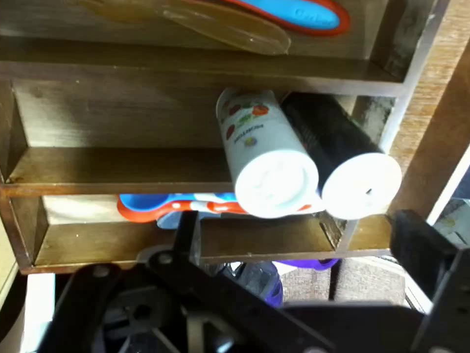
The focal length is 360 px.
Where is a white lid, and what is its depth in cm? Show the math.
Location: (362, 185)
Edges: (321, 196), (401, 176)
Span in the image = sqrt((401 - 321)^2 + (196 - 176)^2) = 82 px
Actual span: about 4.1 cm
Depth = focal length * actual span / span in the image = 360 * 4.1 / 82 = 18.0 cm
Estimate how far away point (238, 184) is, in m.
0.171
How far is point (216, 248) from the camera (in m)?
0.285
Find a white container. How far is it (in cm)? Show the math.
Location: (270, 162)
Edges: (227, 159), (299, 141)
Span in the image = sqrt((299 - 227)^2 + (159 - 141)^2) = 74 px
Actual span: about 3.7 cm
Depth = focal length * actual span / span in the image = 360 * 3.7 / 74 = 18.0 cm
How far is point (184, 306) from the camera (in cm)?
9.8
